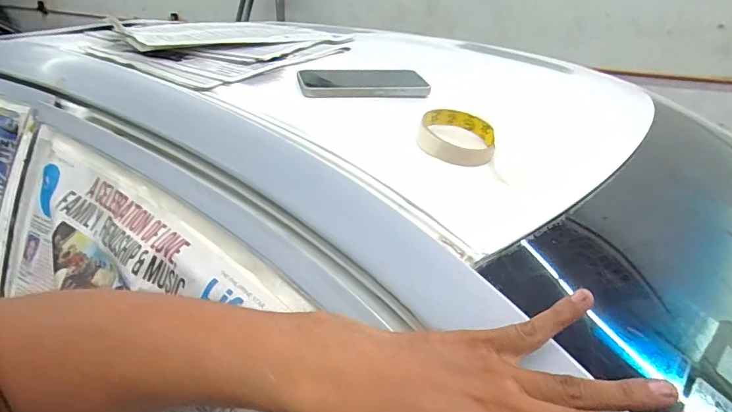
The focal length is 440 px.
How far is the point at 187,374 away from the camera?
0.244 meters

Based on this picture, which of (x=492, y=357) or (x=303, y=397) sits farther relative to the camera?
(x=492, y=357)

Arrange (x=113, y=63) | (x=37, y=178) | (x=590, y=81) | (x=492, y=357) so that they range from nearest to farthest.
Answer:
(x=492, y=357), (x=37, y=178), (x=113, y=63), (x=590, y=81)

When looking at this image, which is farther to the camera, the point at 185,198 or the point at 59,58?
the point at 59,58

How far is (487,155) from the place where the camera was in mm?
433

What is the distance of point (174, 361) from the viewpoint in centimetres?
24.6

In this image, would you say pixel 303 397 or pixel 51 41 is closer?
pixel 303 397

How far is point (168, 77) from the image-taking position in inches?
22.23

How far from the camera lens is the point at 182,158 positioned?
0.463 m

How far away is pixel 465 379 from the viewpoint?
238mm

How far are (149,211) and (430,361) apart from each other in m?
0.317

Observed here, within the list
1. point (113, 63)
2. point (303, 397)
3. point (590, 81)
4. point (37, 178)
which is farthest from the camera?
point (590, 81)

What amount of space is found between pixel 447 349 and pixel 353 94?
0.361m

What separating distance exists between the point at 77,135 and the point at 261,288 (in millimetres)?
312

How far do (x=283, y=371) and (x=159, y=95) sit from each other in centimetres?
42.4

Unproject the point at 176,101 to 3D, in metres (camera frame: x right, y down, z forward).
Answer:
(-0.221, -0.122, 0.507)

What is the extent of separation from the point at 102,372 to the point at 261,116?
0.965 feet

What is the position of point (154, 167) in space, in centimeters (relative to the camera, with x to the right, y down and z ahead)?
(-20.8, -3.8, 42.7)

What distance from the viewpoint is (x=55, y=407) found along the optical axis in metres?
0.275

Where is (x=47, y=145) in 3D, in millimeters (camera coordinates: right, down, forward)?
(-375, -71, 512)

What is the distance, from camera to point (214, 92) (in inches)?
20.71

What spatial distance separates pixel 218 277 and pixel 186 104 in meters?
0.231

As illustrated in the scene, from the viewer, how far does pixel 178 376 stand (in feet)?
0.802
